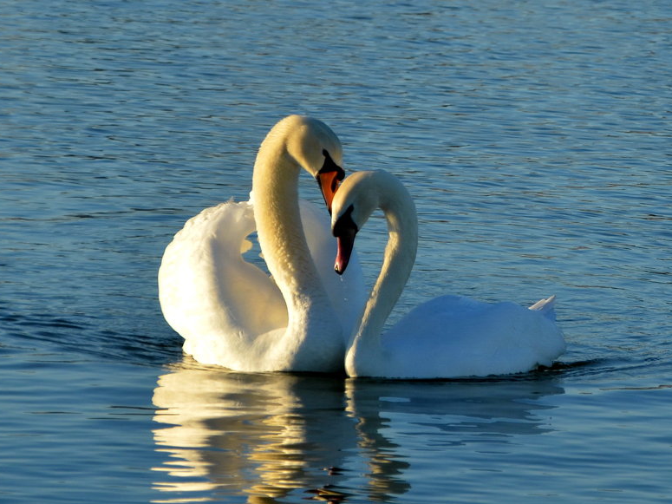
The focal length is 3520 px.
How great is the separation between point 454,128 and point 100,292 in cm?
1180

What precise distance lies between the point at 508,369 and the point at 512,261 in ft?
16.7

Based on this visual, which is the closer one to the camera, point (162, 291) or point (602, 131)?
point (162, 291)

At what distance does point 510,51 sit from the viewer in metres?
42.6

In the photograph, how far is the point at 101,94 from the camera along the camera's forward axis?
36297mm

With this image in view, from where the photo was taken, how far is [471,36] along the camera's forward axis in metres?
44.6

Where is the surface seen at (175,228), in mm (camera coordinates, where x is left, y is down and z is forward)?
(1224, -179, 26851)

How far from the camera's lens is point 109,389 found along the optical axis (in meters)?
19.0

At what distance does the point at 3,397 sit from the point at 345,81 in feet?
67.1

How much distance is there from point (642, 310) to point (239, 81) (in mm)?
16050

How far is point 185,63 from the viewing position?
40294 millimetres

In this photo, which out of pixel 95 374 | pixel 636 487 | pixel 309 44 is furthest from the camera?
pixel 309 44

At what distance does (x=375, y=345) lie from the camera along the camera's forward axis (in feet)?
64.7

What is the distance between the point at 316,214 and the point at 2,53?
60.8ft

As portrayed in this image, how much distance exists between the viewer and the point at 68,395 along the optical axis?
18570 millimetres

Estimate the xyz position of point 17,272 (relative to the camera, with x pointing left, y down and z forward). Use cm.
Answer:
(211, 14, 2337)

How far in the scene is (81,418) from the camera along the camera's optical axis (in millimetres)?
17725

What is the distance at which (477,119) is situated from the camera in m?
35.4

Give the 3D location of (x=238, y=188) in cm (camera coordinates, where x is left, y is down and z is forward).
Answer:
(81, -53, 2947)

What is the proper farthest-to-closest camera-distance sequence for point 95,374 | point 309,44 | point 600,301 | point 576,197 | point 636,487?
point 309,44, point 576,197, point 600,301, point 95,374, point 636,487

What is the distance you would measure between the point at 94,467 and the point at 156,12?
3063 centimetres

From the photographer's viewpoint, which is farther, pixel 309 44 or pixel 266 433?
pixel 309 44
